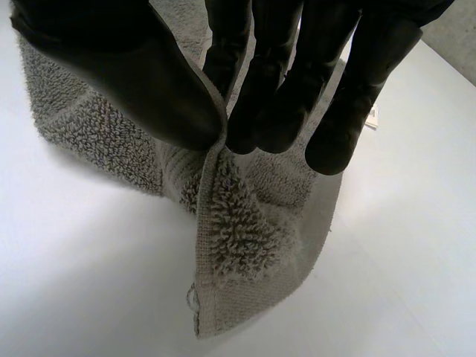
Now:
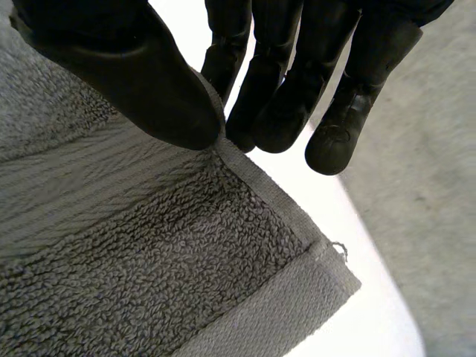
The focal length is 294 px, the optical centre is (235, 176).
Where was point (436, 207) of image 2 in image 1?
out of view
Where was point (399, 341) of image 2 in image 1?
out of view
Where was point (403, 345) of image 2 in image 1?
out of view
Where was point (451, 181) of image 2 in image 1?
out of view
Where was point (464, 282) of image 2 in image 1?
out of view
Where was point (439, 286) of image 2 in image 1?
out of view
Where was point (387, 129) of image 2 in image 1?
out of view
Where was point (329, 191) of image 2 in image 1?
out of view
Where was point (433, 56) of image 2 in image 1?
out of view
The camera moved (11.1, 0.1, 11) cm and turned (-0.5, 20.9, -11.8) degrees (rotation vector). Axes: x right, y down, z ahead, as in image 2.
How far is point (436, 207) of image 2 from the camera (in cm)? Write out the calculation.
Same point in image 1: out of view, so can't triangulate
Depth: about 48.1 cm
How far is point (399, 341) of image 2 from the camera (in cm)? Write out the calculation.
Same point in image 1: out of view, so can't triangulate
Depth: about 43.9 cm
